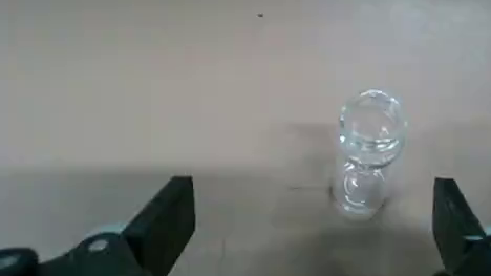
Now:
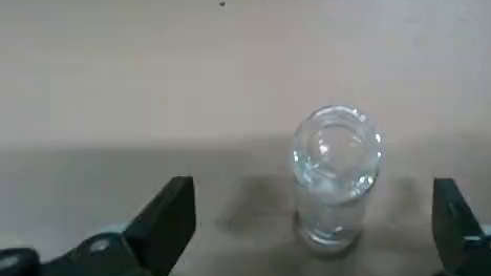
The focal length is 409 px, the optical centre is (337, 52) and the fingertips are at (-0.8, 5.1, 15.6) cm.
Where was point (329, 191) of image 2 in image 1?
[366, 154]
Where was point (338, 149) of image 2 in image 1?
[372, 122]
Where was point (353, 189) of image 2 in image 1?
[384, 153]
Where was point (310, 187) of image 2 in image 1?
[350, 151]
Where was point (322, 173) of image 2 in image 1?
[361, 138]
